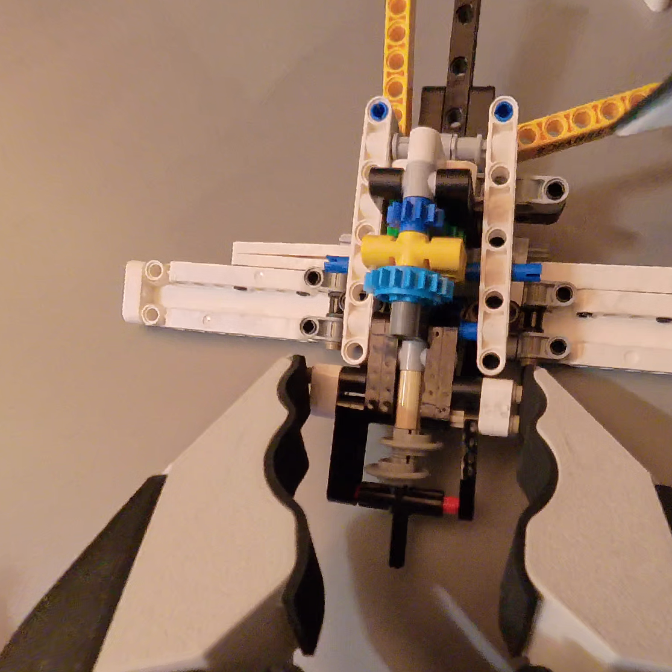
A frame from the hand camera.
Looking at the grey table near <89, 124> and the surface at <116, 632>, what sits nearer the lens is the surface at <116, 632>.
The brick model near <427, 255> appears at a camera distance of 117mm.
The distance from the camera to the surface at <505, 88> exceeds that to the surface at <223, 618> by 149mm.
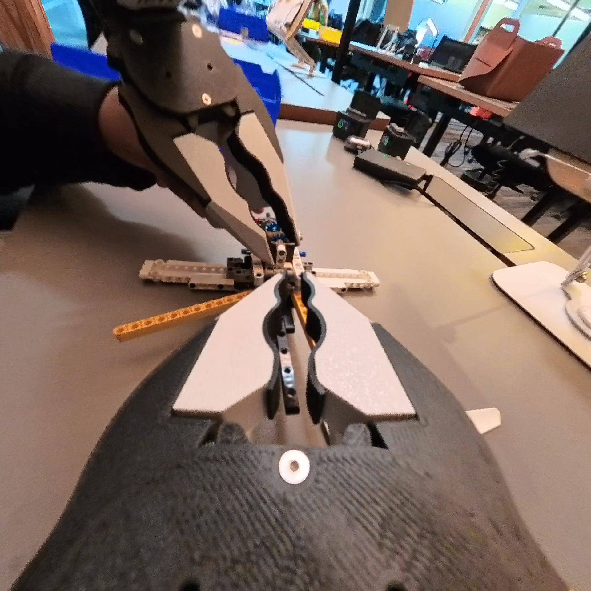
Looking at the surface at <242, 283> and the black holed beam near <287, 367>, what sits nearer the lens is the black holed beam near <287, 367>.
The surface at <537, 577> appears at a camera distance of 40mm.
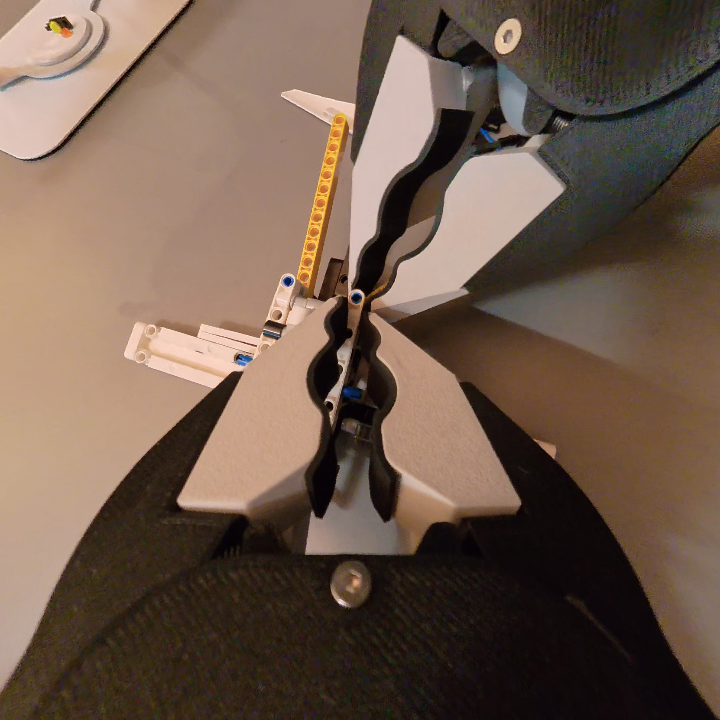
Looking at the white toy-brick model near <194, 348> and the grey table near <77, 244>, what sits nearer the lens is the white toy-brick model.
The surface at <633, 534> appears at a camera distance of 154mm.
